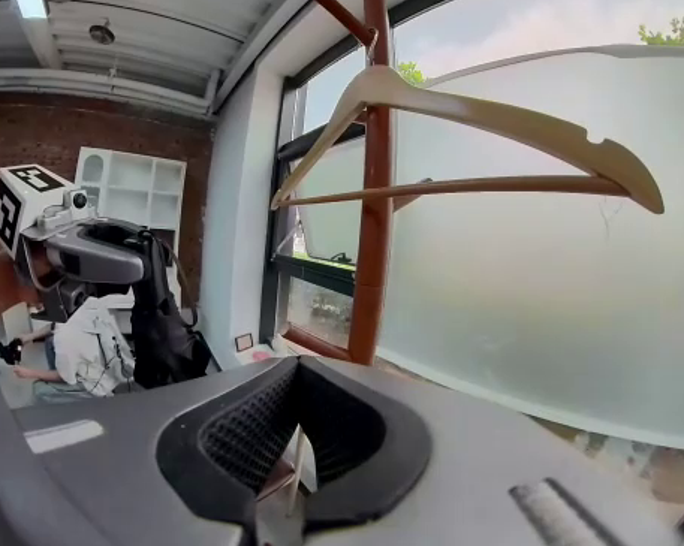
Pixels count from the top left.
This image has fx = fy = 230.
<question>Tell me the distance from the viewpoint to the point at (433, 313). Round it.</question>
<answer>approximately 94 centimeters</answer>
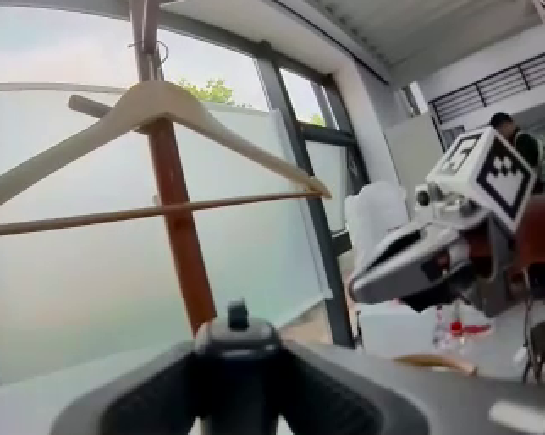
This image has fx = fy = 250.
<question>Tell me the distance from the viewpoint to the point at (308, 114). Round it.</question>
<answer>approximately 209 centimeters</answer>
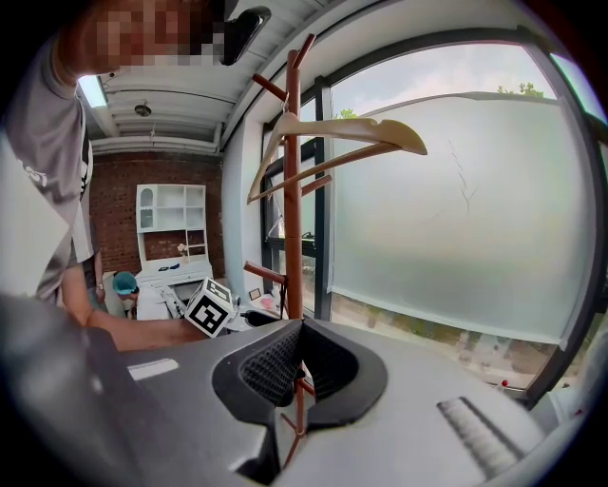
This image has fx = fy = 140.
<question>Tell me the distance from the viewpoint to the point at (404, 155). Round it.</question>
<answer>approximately 64 centimeters</answer>
